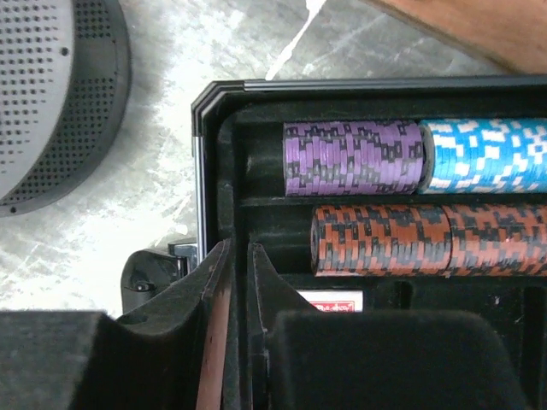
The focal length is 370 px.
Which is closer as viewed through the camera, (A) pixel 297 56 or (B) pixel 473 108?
(B) pixel 473 108

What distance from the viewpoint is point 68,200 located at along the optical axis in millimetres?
238

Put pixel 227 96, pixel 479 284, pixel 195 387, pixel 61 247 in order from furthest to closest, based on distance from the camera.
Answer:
1. pixel 61 247
2. pixel 479 284
3. pixel 227 96
4. pixel 195 387

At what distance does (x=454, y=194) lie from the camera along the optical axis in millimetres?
208

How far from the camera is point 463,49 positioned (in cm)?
22.1

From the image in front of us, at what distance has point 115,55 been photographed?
22.3cm

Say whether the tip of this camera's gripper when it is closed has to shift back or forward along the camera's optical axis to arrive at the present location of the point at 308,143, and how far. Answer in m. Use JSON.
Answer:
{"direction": "forward", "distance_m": 0.038}

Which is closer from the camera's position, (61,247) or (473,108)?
(473,108)

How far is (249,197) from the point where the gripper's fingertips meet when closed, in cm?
6.5

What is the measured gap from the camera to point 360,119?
196mm

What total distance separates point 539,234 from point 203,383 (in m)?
0.192

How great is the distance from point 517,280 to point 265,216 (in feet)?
0.480

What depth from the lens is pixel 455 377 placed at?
31 mm

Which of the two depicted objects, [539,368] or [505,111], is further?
[539,368]

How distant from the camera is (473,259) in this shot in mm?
193

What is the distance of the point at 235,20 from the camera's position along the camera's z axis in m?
0.223

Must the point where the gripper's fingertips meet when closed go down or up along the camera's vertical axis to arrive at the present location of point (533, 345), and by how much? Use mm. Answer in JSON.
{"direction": "down", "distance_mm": 66}

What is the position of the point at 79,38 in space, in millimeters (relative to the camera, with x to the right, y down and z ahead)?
(-121, -104, 222)

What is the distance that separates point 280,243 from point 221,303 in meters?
0.131

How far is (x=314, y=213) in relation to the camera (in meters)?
0.206

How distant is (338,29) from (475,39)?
76 millimetres

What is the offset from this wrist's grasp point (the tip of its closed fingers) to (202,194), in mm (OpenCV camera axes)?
(-22, -23, 37)

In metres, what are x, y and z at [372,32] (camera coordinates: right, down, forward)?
(0.059, -0.103, 0.224)

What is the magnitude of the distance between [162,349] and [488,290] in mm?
243

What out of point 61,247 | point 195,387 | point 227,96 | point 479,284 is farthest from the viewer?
point 61,247

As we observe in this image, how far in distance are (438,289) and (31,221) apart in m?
0.265

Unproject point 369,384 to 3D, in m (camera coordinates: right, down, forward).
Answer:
(0.008, 0.014, 0.030)
